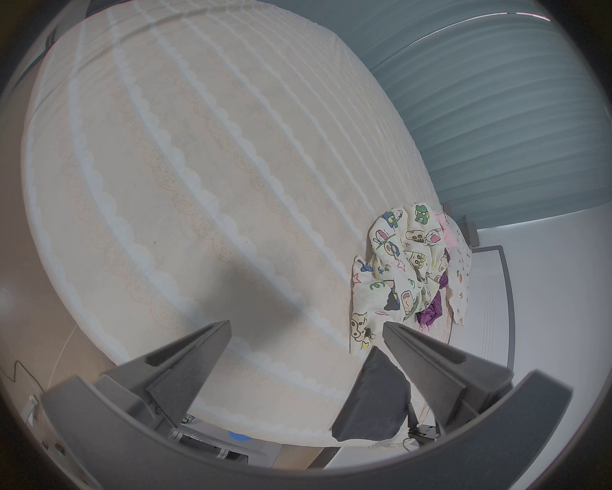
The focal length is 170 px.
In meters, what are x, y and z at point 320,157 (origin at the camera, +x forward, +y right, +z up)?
(0.243, 0.024, 0.138)

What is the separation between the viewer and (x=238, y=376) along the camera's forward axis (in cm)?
12.9

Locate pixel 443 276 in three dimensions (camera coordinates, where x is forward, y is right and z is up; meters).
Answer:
(0.337, 0.349, -0.078)

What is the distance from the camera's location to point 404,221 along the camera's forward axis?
335mm

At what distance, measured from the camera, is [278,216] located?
0.606 ft

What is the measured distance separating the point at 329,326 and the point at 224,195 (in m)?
0.205

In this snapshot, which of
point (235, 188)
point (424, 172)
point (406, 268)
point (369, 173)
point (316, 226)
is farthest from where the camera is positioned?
point (424, 172)

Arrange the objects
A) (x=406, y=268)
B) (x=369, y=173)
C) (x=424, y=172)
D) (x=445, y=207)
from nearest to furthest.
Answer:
(x=406, y=268)
(x=369, y=173)
(x=424, y=172)
(x=445, y=207)

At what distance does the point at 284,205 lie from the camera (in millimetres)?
192

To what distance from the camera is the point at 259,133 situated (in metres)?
0.182

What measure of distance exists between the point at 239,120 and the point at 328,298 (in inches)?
10.09

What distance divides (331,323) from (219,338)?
169 millimetres

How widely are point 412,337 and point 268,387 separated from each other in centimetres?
16.5

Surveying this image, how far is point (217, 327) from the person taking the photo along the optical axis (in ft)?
0.259

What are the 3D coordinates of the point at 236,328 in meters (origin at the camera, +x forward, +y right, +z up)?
(0.138, -0.064, -0.078)

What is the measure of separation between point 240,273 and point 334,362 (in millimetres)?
185

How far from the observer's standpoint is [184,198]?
4.97 inches

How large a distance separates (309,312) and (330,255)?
0.264 feet

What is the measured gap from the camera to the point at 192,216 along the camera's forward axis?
130mm

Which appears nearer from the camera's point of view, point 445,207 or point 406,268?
point 406,268

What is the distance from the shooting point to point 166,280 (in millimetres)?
109

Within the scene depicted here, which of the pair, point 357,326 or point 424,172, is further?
point 424,172

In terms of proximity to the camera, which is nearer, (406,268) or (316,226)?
(316,226)
